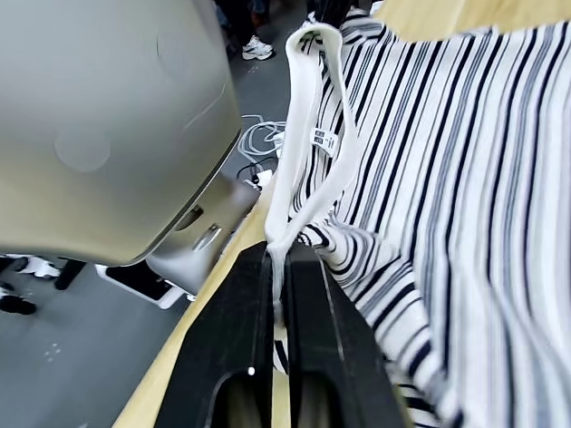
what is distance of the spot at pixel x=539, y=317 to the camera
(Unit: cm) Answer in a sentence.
The estimated depth of the spot at pixel x=539, y=317 from the camera is 12.6 centimeters.

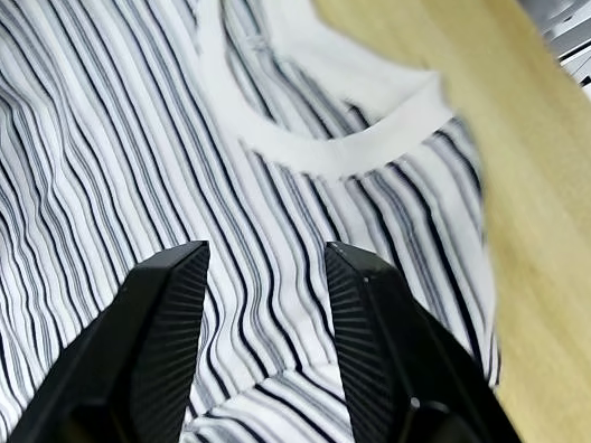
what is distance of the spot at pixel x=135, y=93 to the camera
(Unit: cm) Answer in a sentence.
The estimated depth of the spot at pixel x=135, y=93 from the camera is 19.1 centimeters.

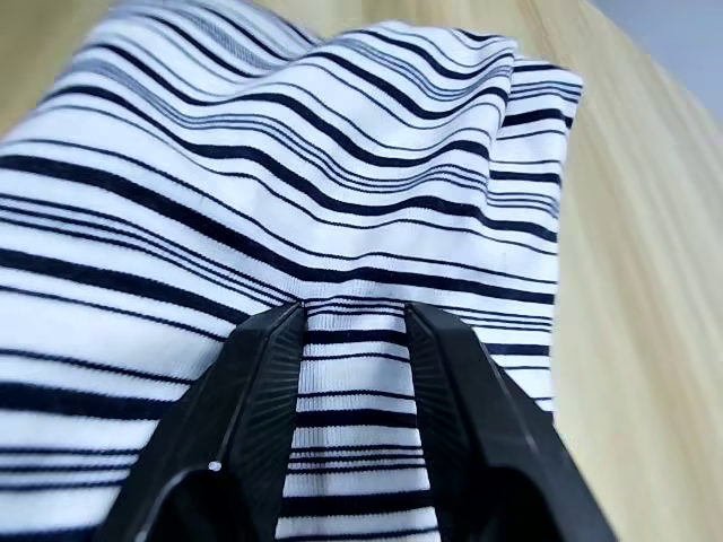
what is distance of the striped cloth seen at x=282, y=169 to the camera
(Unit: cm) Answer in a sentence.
The estimated depth of the striped cloth seen at x=282, y=169 from the camera is 10.8 centimeters.

